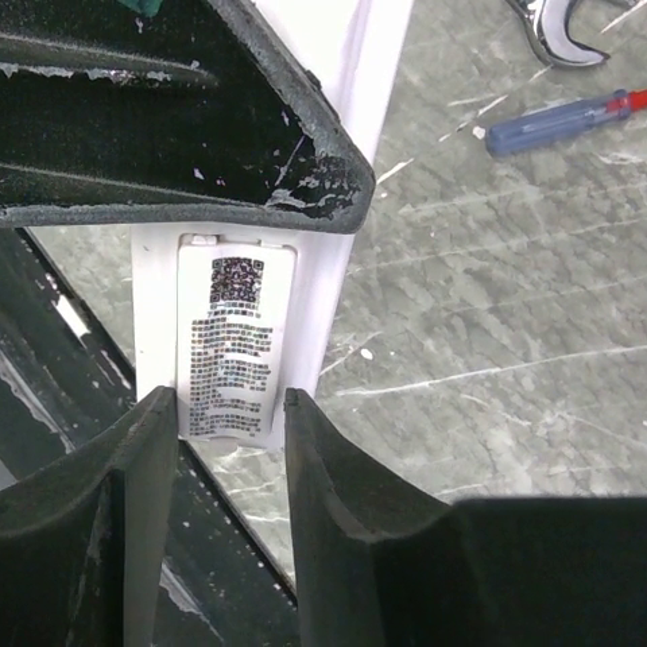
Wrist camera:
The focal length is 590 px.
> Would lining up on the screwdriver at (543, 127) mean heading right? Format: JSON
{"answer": true}
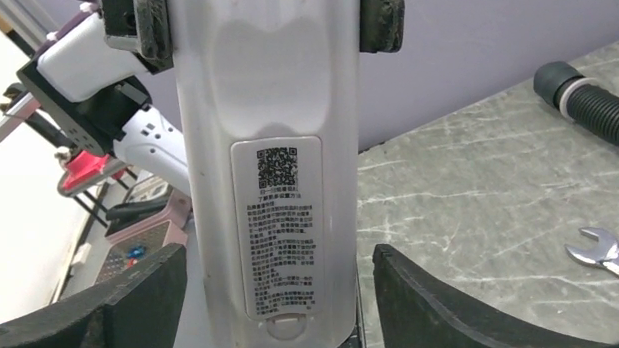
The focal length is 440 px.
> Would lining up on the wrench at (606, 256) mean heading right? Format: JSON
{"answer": true}
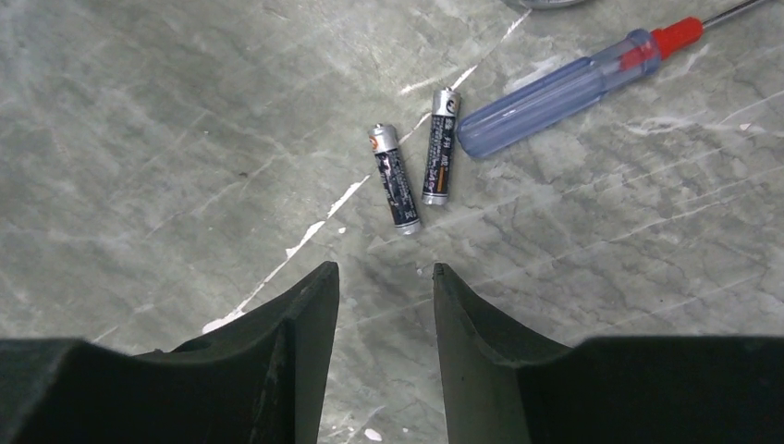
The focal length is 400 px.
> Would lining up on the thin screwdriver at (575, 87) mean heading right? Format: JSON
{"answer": true}
